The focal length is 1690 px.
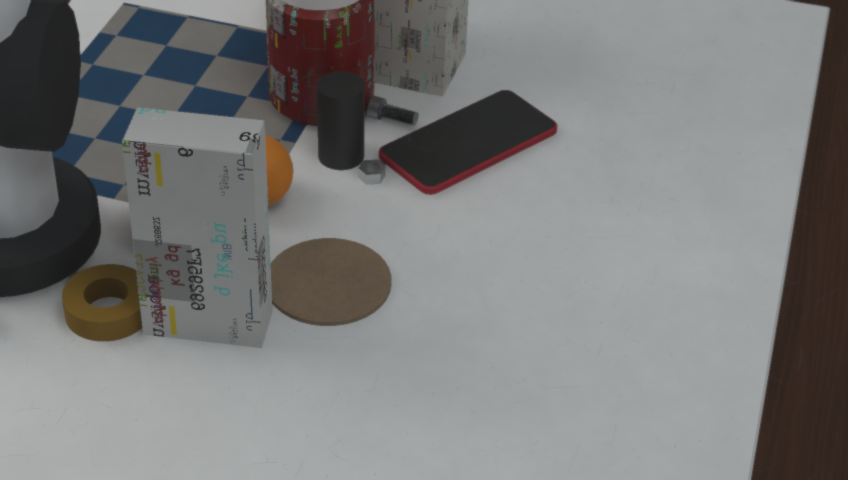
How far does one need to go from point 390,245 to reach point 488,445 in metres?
0.217

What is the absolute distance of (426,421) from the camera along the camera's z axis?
3.800ft

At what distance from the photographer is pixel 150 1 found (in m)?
1.550

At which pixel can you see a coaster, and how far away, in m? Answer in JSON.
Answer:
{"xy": [329, 282], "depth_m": 1.258}

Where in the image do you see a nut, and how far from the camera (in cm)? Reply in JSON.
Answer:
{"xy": [371, 172], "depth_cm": 135.0}

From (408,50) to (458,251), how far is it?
0.718 feet

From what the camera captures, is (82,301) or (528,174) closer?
(82,301)

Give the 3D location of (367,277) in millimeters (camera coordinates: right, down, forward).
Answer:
(-42, 28, 1263)

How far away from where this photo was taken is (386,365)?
1198mm

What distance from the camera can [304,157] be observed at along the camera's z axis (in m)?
1.379

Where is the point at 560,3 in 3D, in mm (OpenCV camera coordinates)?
(127, -219, 1567)

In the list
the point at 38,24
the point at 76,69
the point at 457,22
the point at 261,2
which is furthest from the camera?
the point at 261,2

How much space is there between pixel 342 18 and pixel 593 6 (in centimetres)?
31.8

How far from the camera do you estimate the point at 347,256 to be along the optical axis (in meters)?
1.281

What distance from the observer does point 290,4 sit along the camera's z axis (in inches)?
52.71

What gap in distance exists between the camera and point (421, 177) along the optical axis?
1.350m

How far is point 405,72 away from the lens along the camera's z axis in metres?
1.444

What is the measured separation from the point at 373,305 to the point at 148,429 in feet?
0.638

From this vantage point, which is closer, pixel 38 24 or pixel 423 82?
pixel 38 24
